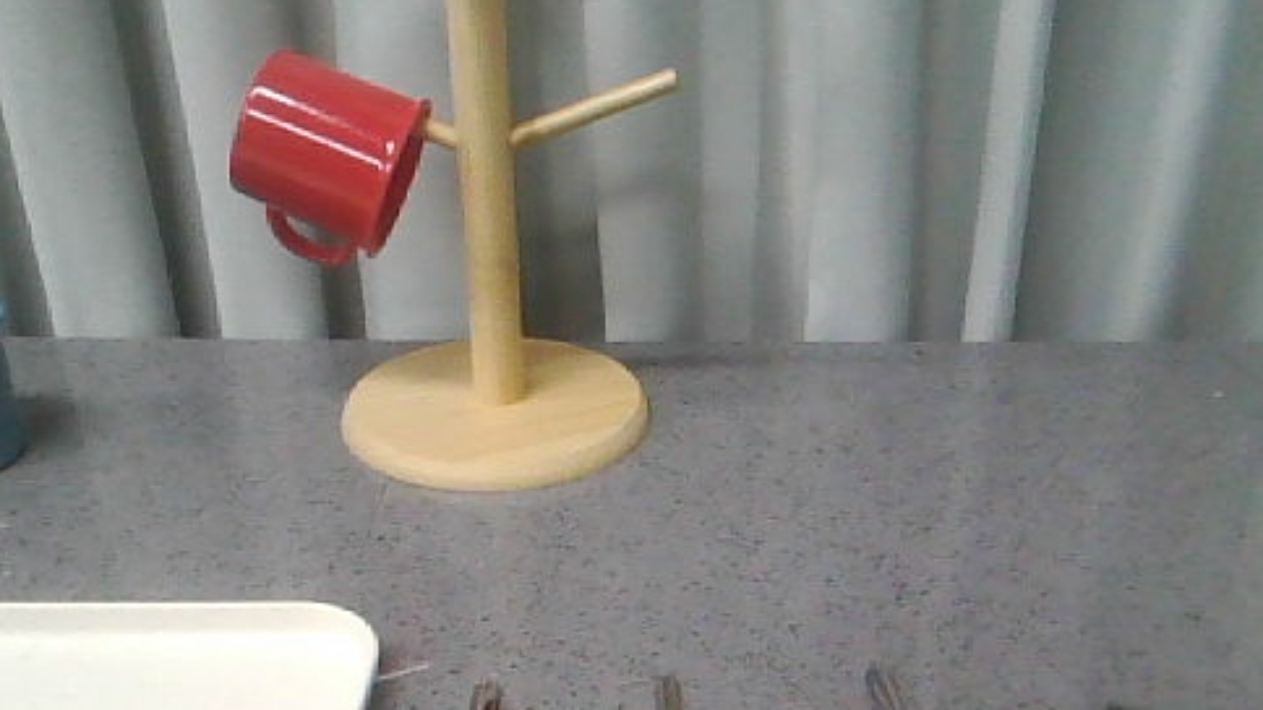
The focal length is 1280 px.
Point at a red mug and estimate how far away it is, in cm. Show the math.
Pixel: (327, 144)
Edge pixels: (235, 131), (406, 194)
Apparent size = √((406 − 235)² + (194 − 131)²) = 182 px
Physical size ≈ 7.5 cm
Distance from the camera = focal length × physical size / apparent size = 1280 × 7.5 / 182 = 52.7 cm
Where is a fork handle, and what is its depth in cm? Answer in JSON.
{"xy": [484, 706], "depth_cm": 44.8}
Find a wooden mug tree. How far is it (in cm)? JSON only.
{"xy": [507, 411], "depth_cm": 61.9}
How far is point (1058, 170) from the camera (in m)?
0.701
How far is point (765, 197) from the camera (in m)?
0.712
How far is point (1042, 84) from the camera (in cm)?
66.2
